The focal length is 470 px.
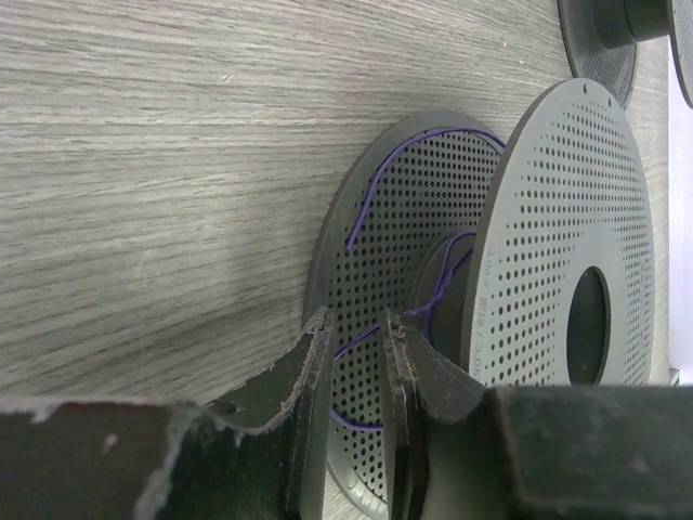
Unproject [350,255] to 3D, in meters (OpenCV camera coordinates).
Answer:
(0.002, -0.002, 0.174)

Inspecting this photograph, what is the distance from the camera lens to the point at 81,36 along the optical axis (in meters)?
0.114

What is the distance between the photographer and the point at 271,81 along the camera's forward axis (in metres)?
0.152

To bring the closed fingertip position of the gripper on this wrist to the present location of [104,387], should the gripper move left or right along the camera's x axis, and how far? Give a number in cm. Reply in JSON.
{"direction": "left", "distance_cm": 6.6}

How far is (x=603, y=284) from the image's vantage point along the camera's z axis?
7.72 inches

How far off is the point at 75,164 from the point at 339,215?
3.28 inches

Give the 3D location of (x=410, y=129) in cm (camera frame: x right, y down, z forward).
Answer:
(2.8, -5.6, 19.8)

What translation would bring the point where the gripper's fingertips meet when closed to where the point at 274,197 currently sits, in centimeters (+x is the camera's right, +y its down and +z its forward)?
(-2.8, -3.9, 0.4)

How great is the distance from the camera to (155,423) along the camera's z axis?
33mm

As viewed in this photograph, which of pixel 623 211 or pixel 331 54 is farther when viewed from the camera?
pixel 623 211

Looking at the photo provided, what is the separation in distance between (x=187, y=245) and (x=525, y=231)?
3.84 inches

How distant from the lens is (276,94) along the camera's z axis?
0.153 meters

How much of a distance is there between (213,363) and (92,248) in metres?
0.047

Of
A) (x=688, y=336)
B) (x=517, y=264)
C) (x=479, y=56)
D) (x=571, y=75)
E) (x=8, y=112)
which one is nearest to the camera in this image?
(x=8, y=112)

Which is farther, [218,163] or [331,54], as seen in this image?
[331,54]

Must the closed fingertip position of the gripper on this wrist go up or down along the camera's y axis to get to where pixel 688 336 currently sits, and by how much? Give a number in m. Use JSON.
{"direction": "down", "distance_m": 0.087}

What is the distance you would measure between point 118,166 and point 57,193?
0.015 m

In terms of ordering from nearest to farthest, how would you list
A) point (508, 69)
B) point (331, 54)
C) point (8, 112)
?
1. point (8, 112)
2. point (331, 54)
3. point (508, 69)

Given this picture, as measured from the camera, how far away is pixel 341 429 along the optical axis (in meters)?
0.174

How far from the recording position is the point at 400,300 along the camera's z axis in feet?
0.639

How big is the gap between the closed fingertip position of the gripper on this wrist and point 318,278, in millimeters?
24

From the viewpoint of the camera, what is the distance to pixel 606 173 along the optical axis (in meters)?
0.187

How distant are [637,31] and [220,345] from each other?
0.383 meters

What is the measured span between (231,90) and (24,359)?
8.9 cm

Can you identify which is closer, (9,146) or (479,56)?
(9,146)

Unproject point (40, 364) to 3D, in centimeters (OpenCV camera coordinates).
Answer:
(-7.0, 2.4, 11.0)

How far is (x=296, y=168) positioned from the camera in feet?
0.523
